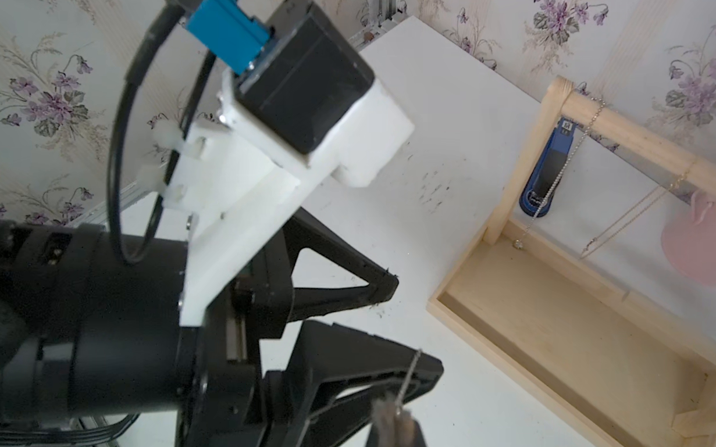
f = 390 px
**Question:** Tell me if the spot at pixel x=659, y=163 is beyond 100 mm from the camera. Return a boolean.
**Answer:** True

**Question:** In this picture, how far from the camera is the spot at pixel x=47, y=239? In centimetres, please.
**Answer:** That's 13.1 cm.

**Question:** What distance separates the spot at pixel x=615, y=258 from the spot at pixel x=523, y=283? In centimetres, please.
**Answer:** Roughly 13.2 cm.

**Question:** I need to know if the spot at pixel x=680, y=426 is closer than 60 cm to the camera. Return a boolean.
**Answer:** True

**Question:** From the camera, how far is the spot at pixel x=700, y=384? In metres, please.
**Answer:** I'd estimate 0.412 m.

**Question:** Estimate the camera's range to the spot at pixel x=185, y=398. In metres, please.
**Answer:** 0.133 m or so.

